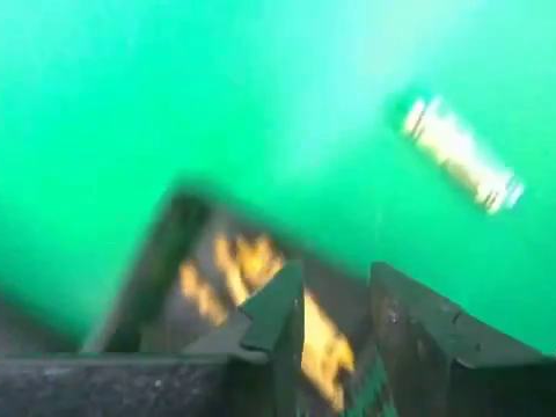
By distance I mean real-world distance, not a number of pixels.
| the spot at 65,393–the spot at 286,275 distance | 6.1 cm |
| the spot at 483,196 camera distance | 20.7 cm |
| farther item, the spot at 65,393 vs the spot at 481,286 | the spot at 481,286 |
